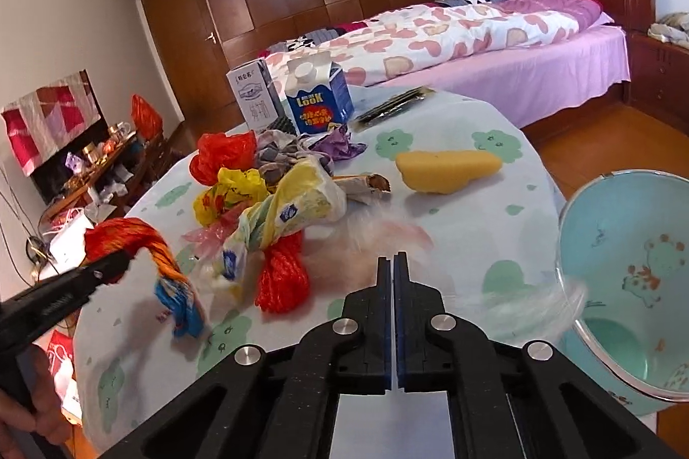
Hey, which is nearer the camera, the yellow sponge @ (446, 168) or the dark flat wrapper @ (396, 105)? The yellow sponge.
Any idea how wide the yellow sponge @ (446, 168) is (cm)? 3.6 cm.
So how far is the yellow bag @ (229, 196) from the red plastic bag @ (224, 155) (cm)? 4.2 cm.
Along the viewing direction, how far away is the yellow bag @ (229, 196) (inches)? 9.9 in.
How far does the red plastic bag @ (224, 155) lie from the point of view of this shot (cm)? 26.5 cm.
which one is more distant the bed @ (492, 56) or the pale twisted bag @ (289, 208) The bed.
